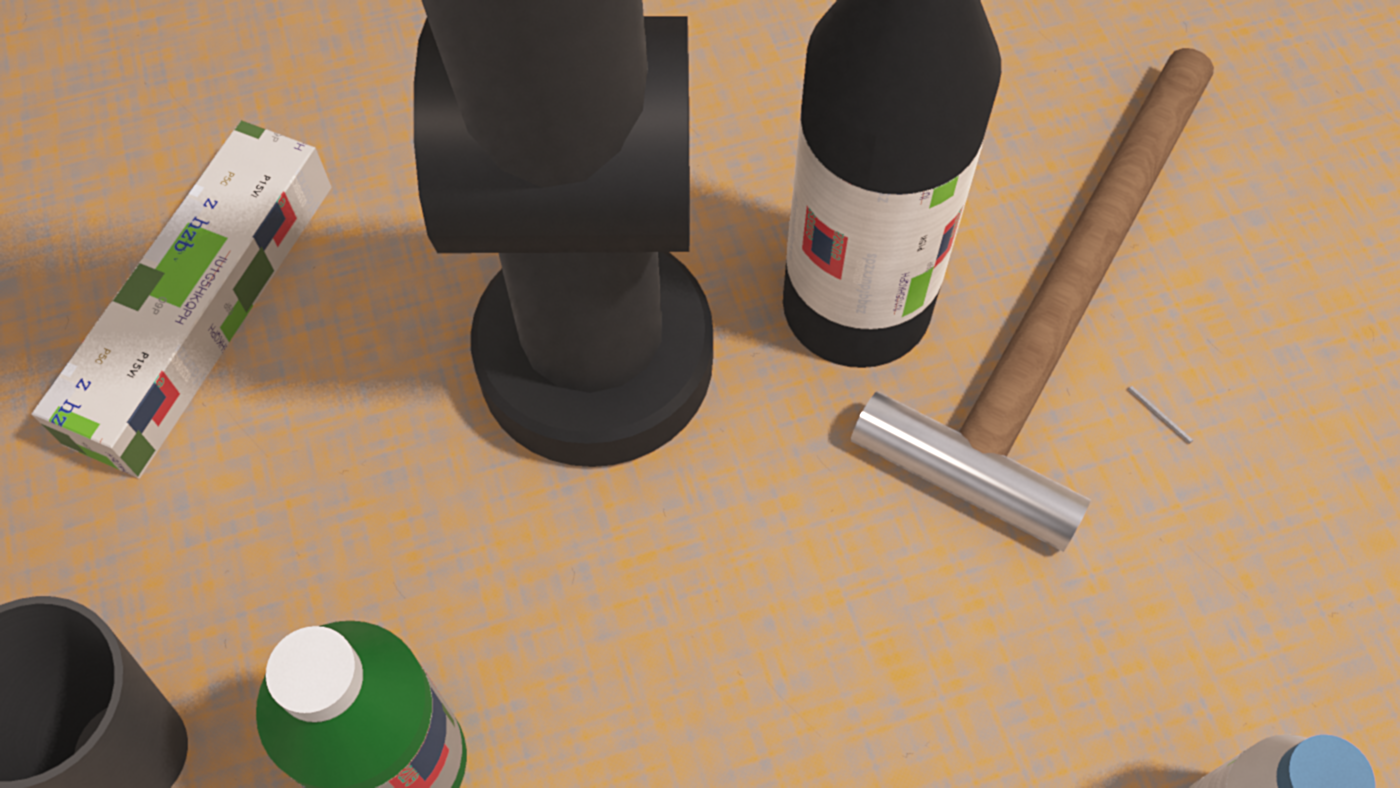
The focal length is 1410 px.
**Any idea how far the box @ (185, 300) is from the hammer @ (1042, 337)? [centimetres]**
About 41.0 centimetres.

**How far away from the viewer does the bottle @ (356, 712) sit? [centimetres]**
About 49.6 centimetres.

**What's the distance from my viewpoint to the box @ (185, 300)? [centimetres]**
About 67.5 centimetres.

